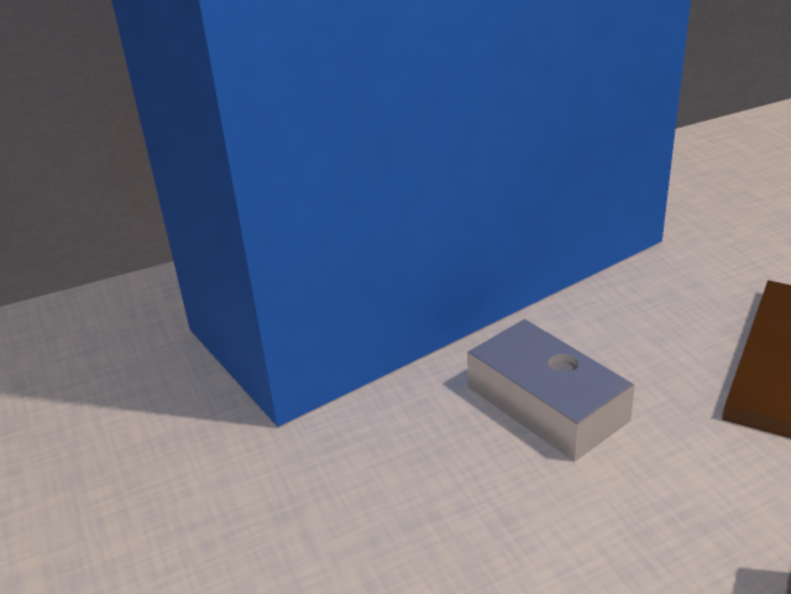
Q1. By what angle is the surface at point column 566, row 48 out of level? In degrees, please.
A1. 90

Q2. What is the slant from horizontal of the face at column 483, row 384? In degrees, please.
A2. 90

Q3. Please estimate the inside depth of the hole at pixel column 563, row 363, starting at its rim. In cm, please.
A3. 0.4

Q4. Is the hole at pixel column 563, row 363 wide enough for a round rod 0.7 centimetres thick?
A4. Yes

